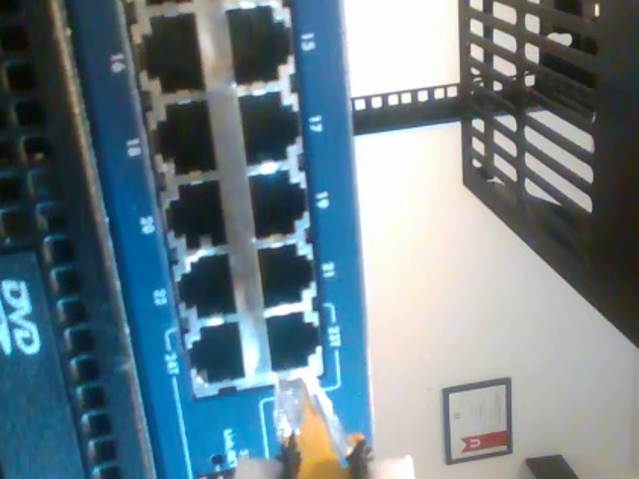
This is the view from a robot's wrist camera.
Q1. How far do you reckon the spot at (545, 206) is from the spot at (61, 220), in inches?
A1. 15.4 inches

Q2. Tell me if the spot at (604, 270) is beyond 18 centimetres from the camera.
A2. Yes

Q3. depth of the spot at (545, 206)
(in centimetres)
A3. 50.2 centimetres

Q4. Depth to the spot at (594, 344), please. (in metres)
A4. 5.126 metres

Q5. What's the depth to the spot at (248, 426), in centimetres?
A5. 18.1 centimetres

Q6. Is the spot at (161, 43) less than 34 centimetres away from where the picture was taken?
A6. Yes

